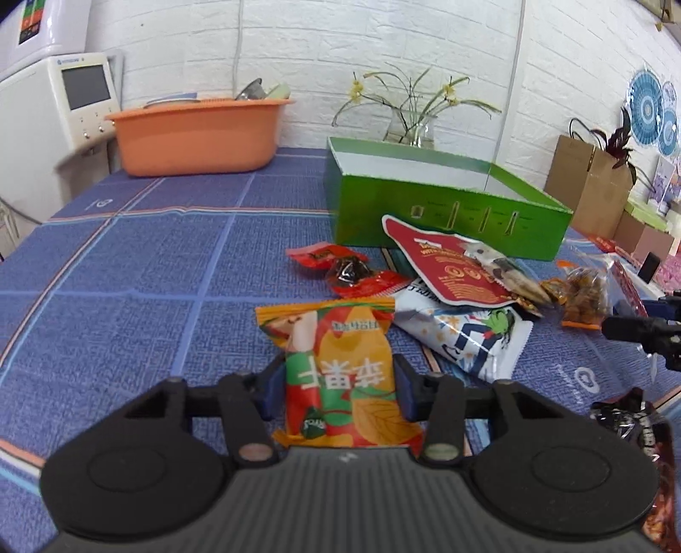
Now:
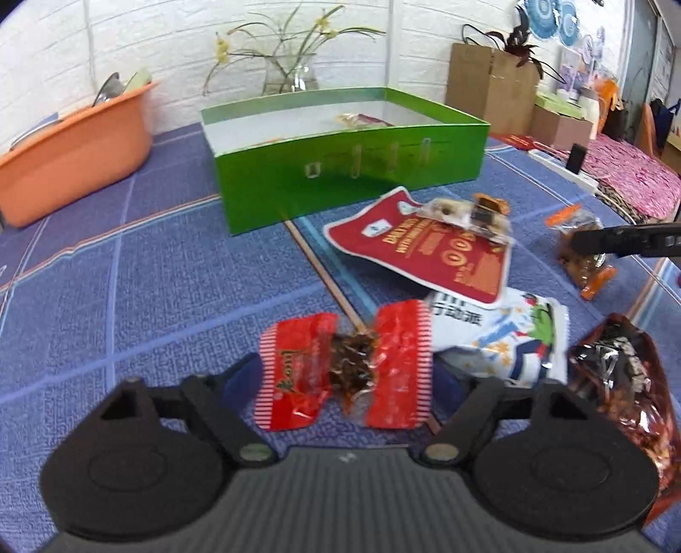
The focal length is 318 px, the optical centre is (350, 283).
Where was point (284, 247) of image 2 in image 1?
[377, 267]
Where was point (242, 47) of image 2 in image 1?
[374, 92]
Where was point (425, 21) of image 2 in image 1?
[538, 108]
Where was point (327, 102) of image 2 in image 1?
[439, 163]
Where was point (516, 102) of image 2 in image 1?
[607, 204]
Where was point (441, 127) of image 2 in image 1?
[530, 205]
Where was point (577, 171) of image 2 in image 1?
[648, 281]
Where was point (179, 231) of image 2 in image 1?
[289, 228]
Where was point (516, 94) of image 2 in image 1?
[608, 196]
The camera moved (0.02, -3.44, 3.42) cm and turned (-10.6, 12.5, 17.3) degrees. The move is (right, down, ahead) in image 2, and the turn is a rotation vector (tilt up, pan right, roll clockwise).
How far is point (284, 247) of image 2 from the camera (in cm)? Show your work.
Same point in image 1: (377, 267)
Lens distortion: small
Without the rotation = (377, 267) rotated by (10.6, -12.5, -17.3) degrees = (293, 210)
Parallax in y = 210 - 247 = -37 px
Pixels from centre = 210 - 283 = -73 px
Depth = (focal length × move down - pixels from centre × move ahead) / parallax = (318 × (-3.44) - (-73) × 3.42) / (-37) = (-1093.92 - (-249.66)) / (-37) = -844.26 / (-37) = 22.8 cm
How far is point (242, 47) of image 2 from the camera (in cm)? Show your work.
Same point in image 1: (374, 92)
Lens distortion: too large to triangulate
Depth ≈ 48.0 cm
